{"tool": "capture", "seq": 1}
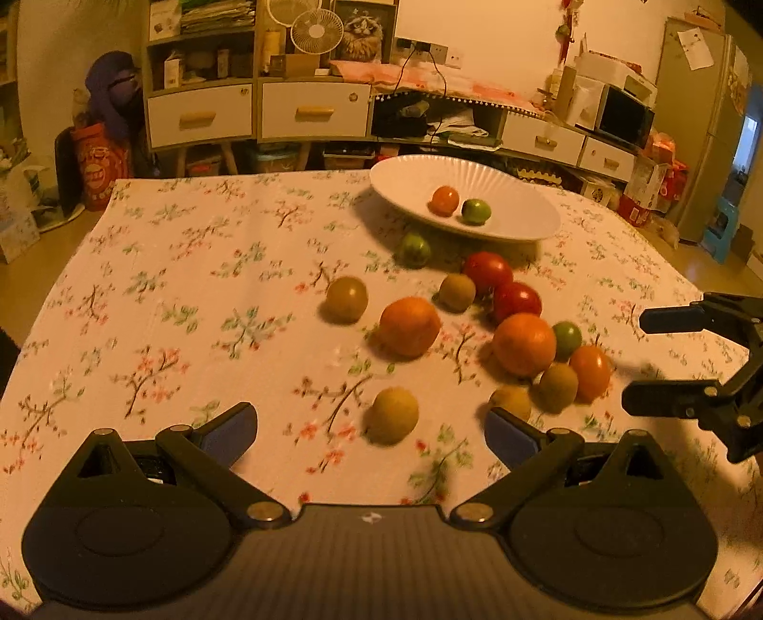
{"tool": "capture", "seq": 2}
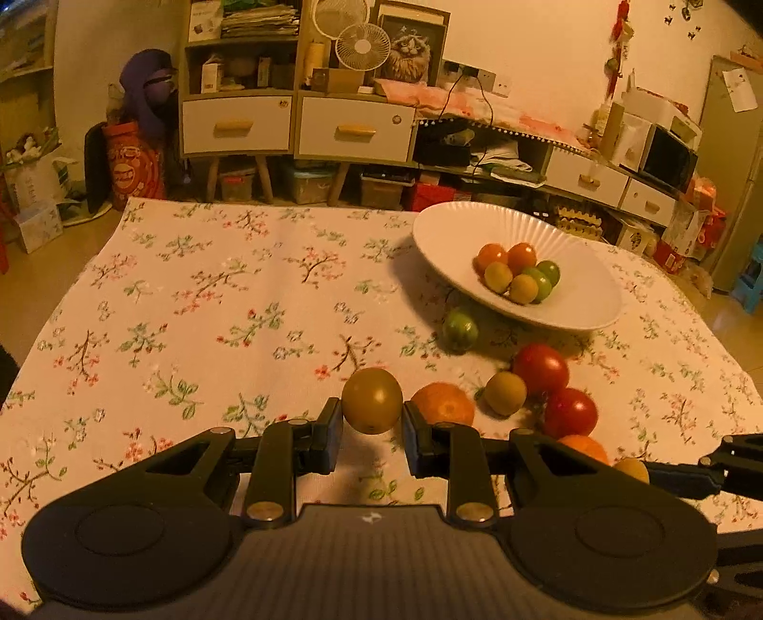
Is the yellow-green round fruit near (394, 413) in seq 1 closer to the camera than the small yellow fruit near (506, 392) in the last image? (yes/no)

yes

